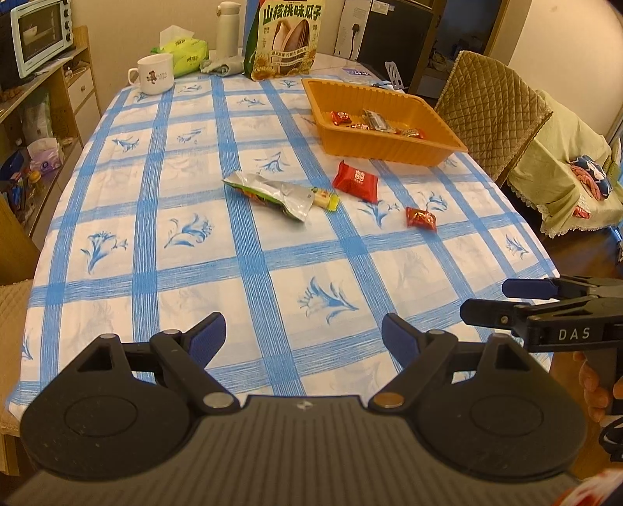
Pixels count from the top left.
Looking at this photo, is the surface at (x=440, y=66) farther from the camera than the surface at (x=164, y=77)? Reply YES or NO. YES
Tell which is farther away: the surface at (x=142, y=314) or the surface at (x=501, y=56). I think the surface at (x=501, y=56).
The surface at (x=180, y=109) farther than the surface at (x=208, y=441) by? It's 451 millimetres deeper.
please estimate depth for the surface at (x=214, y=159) Depth: 406 millimetres.
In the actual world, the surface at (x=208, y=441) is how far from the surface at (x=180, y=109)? About 594 millimetres apart.
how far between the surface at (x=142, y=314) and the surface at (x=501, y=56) Looks like 2421 millimetres.
